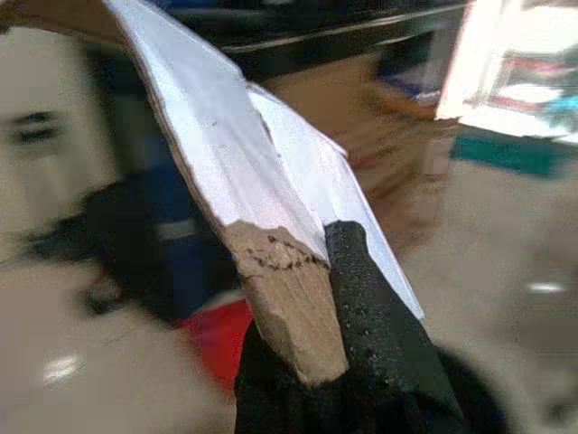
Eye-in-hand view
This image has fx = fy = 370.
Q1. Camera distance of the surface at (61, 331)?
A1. The surface at (61, 331) has a depth from the camera of 36.4 inches.

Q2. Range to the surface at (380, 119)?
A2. By my estimate, the surface at (380, 119) is 39.2 inches from the camera.

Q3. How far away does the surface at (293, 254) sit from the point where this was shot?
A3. The surface at (293, 254) appears at a camera distance of 2.6 inches.

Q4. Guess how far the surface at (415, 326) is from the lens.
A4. The surface at (415, 326) sits 2.5 inches from the camera.

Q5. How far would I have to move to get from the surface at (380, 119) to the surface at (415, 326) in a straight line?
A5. The surface at (380, 119) and the surface at (415, 326) sit about 39.3 inches from each other.

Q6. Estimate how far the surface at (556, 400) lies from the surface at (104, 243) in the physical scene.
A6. The surface at (104, 243) and the surface at (556, 400) are 44.9 inches apart.

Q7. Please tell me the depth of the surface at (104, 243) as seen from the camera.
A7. By my estimate, the surface at (104, 243) is 37.1 inches from the camera.

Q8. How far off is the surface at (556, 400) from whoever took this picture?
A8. Relative to the camera, the surface at (556, 400) sits at a depth of 32.0 inches.

